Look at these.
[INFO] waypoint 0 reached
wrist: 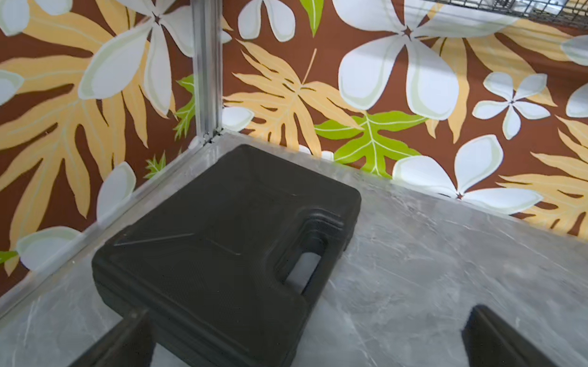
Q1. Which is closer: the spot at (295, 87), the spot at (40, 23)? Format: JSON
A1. {"answer": "spot at (40, 23)"}

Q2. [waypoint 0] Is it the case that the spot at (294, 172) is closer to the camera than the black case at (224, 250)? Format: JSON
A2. {"answer": false}

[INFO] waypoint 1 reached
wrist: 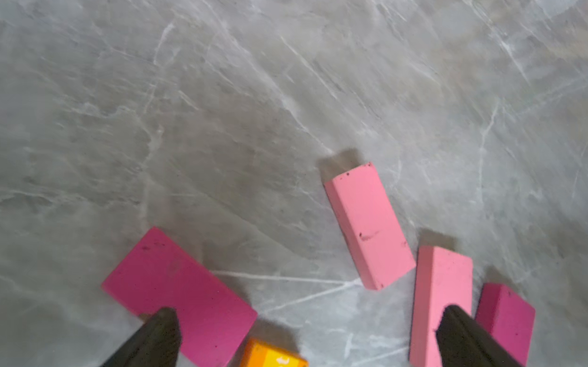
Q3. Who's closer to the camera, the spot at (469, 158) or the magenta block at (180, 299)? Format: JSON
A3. {"answer": "magenta block at (180, 299)"}

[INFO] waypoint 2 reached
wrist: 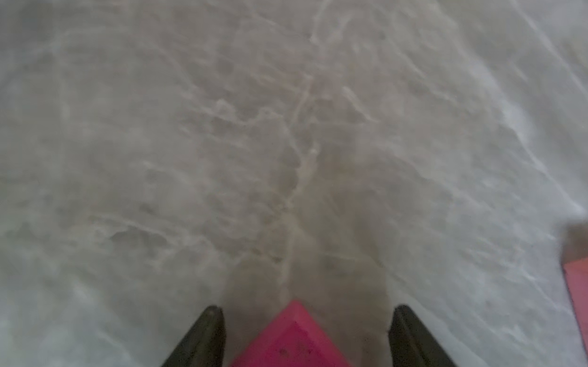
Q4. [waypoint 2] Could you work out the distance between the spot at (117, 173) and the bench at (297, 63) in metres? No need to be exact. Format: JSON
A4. {"answer_m": 0.07}

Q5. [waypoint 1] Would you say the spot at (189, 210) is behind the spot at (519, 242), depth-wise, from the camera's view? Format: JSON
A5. {"answer": false}

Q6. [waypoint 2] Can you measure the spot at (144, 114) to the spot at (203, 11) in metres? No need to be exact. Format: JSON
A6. {"answer_m": 0.04}

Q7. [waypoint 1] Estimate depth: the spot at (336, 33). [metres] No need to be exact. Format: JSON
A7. {"answer_m": 0.21}

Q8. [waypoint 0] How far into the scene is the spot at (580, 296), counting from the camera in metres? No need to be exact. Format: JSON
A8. {"answer_m": 0.39}

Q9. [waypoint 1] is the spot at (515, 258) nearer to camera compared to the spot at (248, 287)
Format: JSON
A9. {"answer": false}

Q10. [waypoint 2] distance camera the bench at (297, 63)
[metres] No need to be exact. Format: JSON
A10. {"answer_m": 0.11}

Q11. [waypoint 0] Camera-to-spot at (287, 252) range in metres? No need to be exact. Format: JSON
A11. {"answer_m": 0.32}

